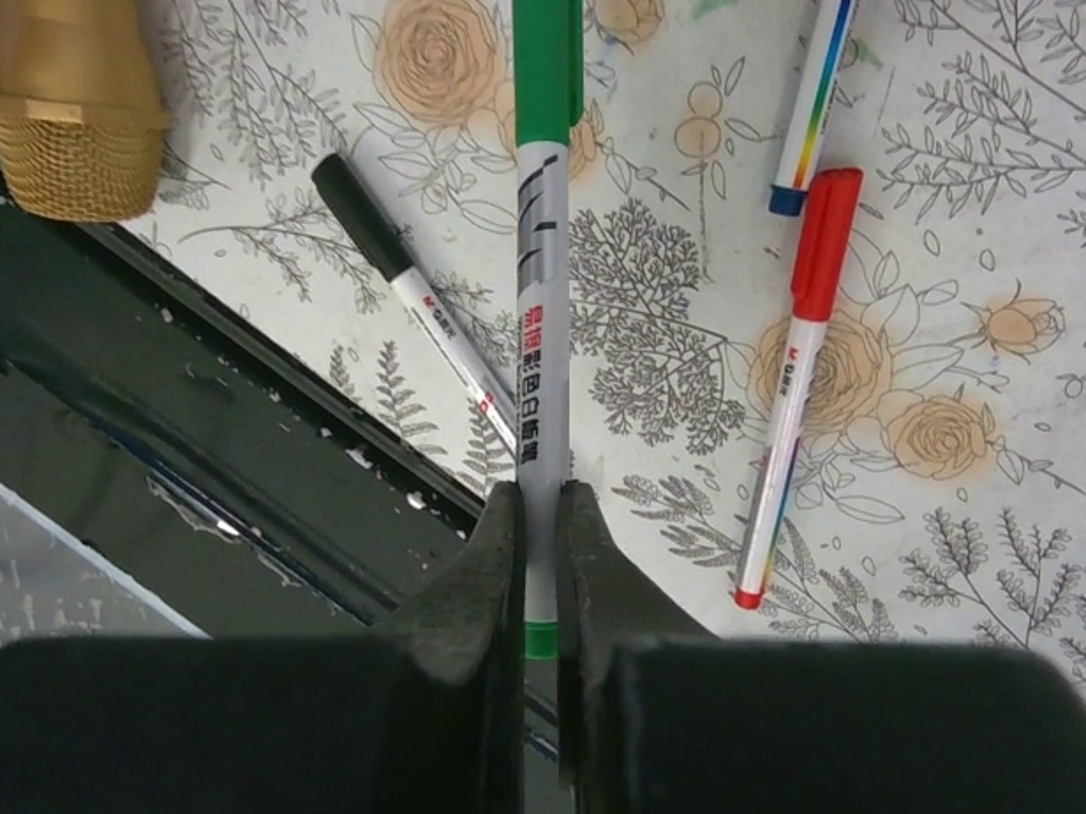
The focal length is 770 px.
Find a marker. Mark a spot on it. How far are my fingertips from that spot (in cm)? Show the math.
Where the fingertips would meet: pixel (544, 497), depth: about 14.9 cm
Marker: pixel (840, 184), depth: about 20.1 cm
Ahead = object depth - fingertip depth = 20.1 - 14.9 = 5.2 cm
Right of the fingertips: about 7.8 cm
Down from the fingertips: about -7.6 cm
Total distance = sqrt(ahead^2 + right^2 + down^2) = sqrt(5.2^2 + 7.8^2 + (-7.6)^2) = 12.1 cm
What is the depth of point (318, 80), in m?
0.235
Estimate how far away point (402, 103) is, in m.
0.232
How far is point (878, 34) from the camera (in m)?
0.197
